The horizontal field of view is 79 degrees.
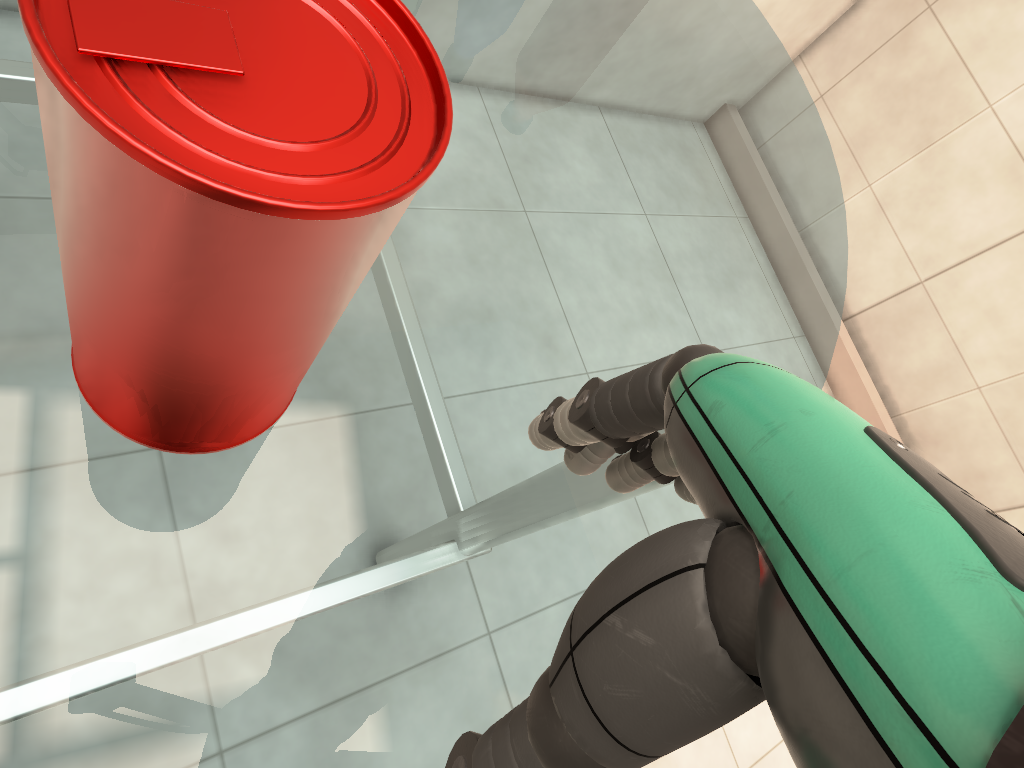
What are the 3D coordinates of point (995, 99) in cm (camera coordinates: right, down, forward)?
(112.9, -66.4, 145.4)

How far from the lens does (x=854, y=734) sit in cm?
6.7

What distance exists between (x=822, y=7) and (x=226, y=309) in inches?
78.73

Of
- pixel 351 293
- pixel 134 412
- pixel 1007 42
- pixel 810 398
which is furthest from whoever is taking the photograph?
pixel 1007 42

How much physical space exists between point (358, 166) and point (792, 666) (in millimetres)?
105

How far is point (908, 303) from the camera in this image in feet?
5.451

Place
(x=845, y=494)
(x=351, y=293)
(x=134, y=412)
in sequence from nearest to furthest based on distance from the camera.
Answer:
(x=845, y=494)
(x=351, y=293)
(x=134, y=412)

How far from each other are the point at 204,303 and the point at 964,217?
73.93 inches

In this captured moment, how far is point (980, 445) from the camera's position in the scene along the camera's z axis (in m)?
1.573

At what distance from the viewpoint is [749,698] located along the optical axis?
0.301 feet

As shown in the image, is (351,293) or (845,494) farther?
(351,293)

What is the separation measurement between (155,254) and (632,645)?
0.106 m

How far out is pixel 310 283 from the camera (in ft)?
0.415

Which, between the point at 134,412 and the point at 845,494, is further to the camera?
the point at 134,412

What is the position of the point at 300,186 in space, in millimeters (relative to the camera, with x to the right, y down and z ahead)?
(-36, -34, 107)

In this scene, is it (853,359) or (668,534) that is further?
(853,359)

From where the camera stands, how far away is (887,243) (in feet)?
5.520

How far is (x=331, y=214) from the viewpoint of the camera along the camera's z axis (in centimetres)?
10.5

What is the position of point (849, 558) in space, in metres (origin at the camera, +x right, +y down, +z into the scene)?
(0.042, 0.022, 0.078)

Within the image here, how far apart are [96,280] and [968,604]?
15.7 centimetres

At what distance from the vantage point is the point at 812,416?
0.339ft

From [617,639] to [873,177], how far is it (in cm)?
195.4

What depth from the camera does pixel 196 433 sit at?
192mm
